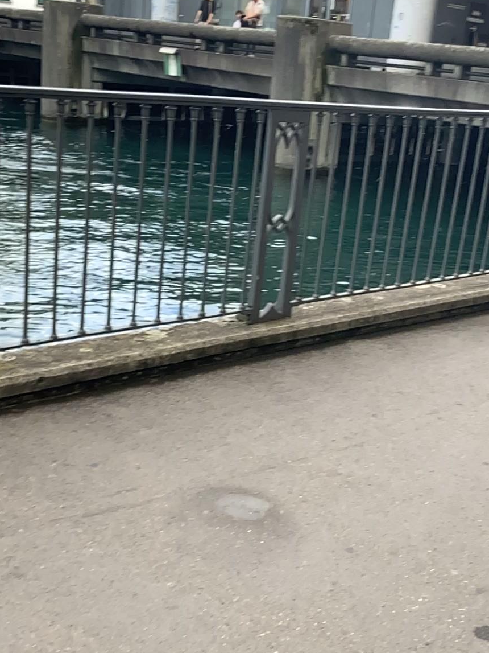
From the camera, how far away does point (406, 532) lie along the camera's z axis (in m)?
2.77

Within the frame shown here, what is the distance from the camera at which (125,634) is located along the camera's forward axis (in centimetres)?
214

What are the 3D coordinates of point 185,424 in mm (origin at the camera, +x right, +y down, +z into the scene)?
(-220, 365, 3360)

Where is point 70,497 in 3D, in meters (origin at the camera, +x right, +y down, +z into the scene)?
(-0.53, 0.52, 2.76)

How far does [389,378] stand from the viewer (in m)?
4.05

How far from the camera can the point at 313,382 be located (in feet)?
12.8

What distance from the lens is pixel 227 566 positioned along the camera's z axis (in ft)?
8.15

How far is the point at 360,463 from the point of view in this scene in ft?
10.5

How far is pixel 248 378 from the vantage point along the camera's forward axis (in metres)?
3.90

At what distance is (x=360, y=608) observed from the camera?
2.35m

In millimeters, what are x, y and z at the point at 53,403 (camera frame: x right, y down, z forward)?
(-722, 291, 3429)

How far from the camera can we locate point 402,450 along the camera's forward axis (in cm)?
334

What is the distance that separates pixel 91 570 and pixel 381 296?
2.80 meters
